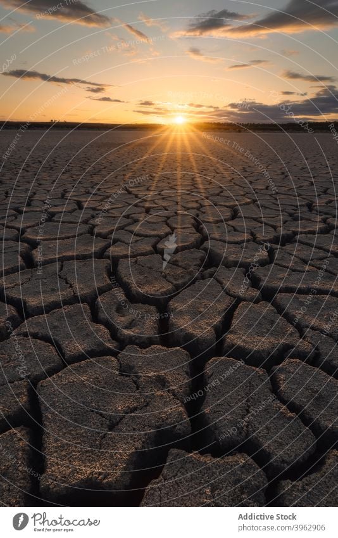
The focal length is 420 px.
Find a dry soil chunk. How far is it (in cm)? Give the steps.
Location: (102, 428)
Edges: (43, 446), (181, 405)
Apparent size = √((181 − 43)² + (446 − 405)²) = 144 px
Physical size ≈ 24.0 cm
Depth = focal length × physical size / apparent size = 420 × 24.0 / 144 = 70.0 cm
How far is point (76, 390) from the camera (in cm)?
76.1
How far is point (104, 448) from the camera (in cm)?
66.7
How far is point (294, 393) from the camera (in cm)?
75.0
